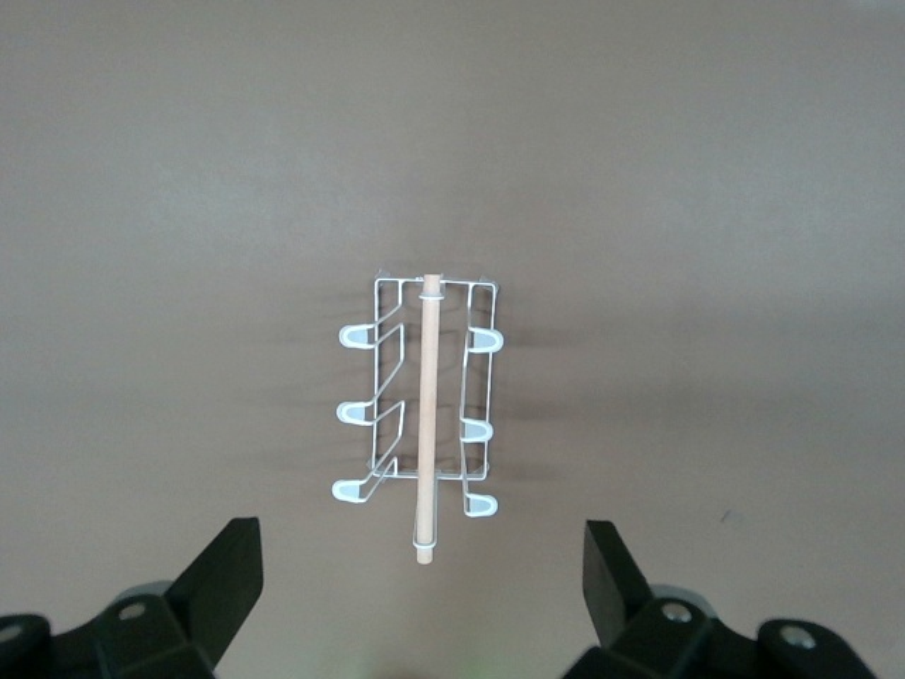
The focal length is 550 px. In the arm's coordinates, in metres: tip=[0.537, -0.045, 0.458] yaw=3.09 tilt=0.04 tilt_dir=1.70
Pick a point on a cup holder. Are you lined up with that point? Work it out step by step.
Cup holder: at (422, 410)
Where the gripper would land: (445, 348)
Gap right in the picture ≈ -0.018 m
Gap up in the picture ≈ -0.029 m
Picture right, in the arm's axes = (cos(yaw), sin(yaw)) = (cos(3.09), sin(3.09)) = (-0.999, 0.052)
Picture up, in the arm's axes = (-sin(yaw), cos(yaw)) = (-0.052, -0.999)
Move = gap right * picture right + gap up * picture up = -0.018 * (-0.999, 0.052) + (-0.029) * (-0.052, -0.999) = (0.019, 0.028) m
New position = tip + move = (0.537, -0.045) + (0.019, 0.028) = (0.556, -0.017) m
Distance to move = sqrt(0.019^2 + 0.028^2) = 0.034 m
Lined up (within 0.02 m)? 0.034 >= 0.02, so no
